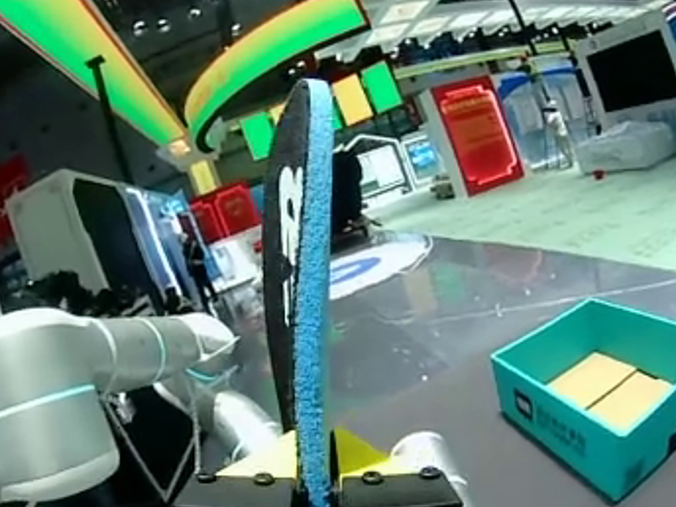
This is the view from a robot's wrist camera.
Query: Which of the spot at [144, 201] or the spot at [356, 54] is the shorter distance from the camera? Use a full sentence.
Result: Of the spot at [144, 201] and the spot at [356, 54], the camera is closer to the spot at [144, 201].
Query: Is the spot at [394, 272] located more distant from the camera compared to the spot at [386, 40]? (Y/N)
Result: N.
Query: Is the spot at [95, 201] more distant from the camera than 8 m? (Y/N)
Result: N.
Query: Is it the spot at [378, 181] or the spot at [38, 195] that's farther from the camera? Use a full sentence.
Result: Ranking the spot at [378, 181] and the spot at [38, 195] by depth, the farther comes out as the spot at [378, 181].
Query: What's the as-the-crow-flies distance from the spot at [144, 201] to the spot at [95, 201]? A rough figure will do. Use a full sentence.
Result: The vector from the spot at [144, 201] to the spot at [95, 201] has a length of 1.5 m.
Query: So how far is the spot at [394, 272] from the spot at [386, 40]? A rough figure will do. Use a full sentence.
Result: The real-world distance between the spot at [394, 272] and the spot at [386, 40] is approximately 6.4 m.
